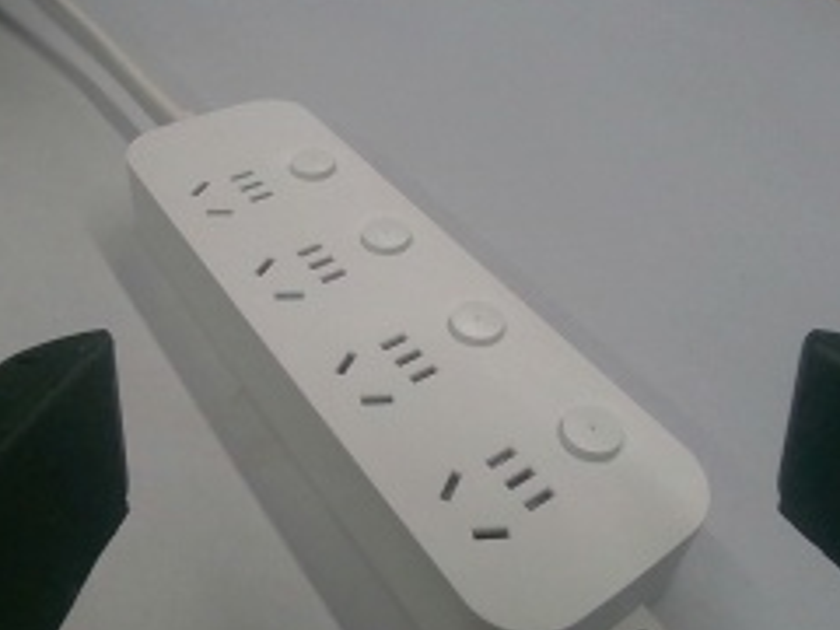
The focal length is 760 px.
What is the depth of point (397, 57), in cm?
37.3
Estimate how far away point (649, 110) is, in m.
0.352
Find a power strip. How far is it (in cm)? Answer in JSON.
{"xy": [512, 491], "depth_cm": 16.7}
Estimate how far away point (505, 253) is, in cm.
27.3
